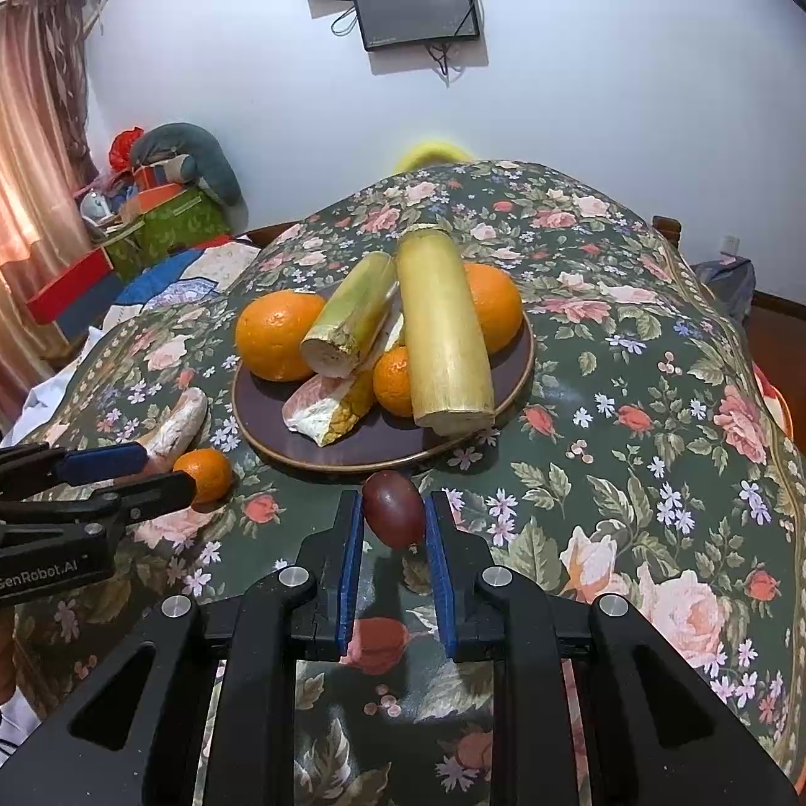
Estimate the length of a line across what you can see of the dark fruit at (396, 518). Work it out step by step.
Actual span ≈ 2.6 cm
Edge pixels: (381, 471), (405, 547)
Span in pixels = √((405 - 381)² + (547 - 471)²) = 80 px
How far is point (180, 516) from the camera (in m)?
0.183
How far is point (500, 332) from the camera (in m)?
0.204
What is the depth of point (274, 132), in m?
1.195
